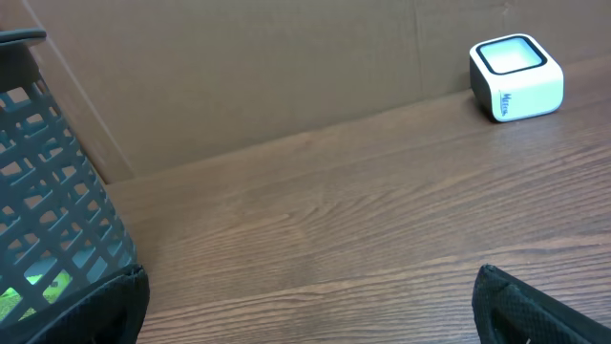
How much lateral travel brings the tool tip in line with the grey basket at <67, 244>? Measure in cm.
left: 21.8
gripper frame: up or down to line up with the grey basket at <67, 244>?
down
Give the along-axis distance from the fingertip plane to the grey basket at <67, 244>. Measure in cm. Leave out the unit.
15.1
